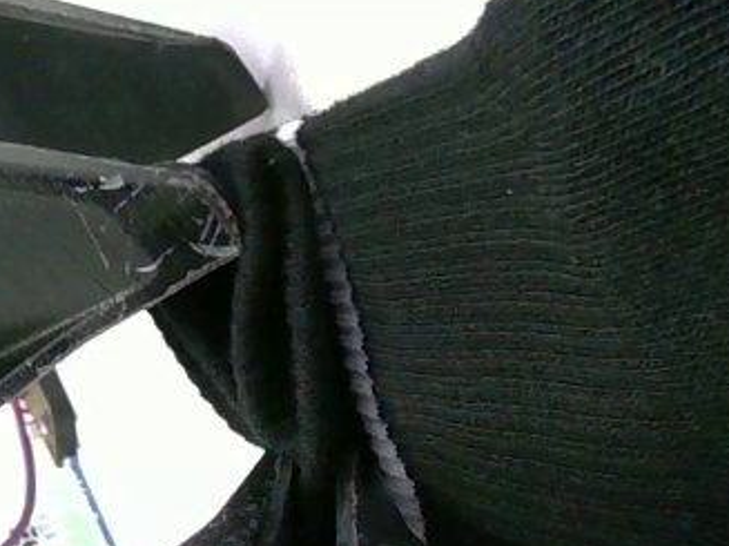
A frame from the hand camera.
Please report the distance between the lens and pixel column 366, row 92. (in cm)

11 centimeters

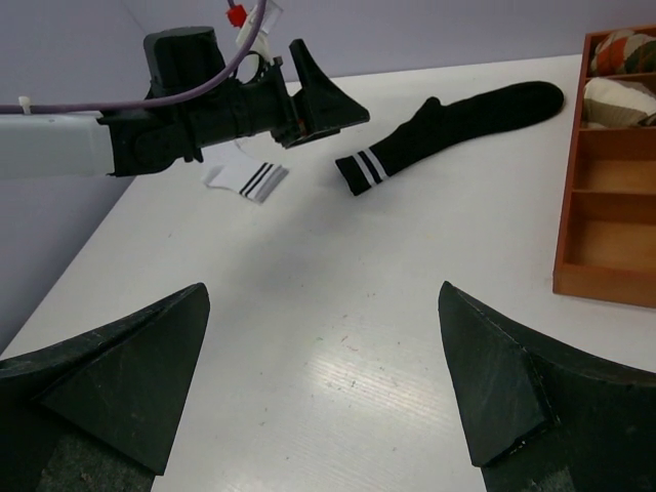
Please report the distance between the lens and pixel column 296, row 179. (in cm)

63 centimeters

